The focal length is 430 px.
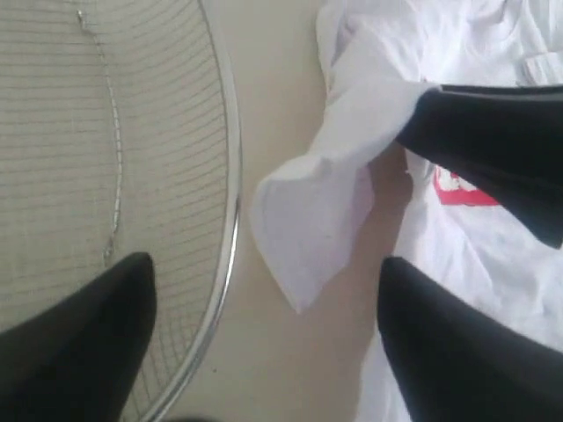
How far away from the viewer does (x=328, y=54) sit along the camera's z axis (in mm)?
310

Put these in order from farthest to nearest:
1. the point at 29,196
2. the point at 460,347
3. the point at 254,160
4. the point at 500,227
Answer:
the point at 500,227 → the point at 254,160 → the point at 29,196 → the point at 460,347

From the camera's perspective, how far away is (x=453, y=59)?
37.4cm

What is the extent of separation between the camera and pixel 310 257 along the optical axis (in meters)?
0.264

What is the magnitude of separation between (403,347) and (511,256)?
0.275m

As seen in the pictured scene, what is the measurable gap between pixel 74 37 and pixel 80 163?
0.075 metres

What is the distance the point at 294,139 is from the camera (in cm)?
28.7

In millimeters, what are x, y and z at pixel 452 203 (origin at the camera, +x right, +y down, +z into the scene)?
(129, 9, 326)

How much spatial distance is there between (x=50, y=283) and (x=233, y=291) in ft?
0.298

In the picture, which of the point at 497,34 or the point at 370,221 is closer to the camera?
the point at 370,221

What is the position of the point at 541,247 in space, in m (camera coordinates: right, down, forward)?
(0.210, 0.045, 0.351)

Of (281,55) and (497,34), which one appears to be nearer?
(281,55)

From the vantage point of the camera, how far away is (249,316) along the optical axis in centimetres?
24.2

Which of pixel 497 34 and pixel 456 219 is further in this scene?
pixel 497 34

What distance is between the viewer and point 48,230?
0.215 metres

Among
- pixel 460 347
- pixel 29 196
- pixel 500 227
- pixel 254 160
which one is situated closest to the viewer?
pixel 460 347

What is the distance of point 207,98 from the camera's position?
269mm

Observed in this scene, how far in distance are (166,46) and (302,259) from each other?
0.155 m

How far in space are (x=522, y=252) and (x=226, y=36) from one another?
27.5 cm

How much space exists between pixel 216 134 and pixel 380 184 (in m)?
0.121

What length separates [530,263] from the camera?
1.118 feet

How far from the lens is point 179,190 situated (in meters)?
0.246

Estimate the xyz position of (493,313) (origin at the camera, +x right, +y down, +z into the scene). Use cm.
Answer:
(15.2, 8.7, 31.2)
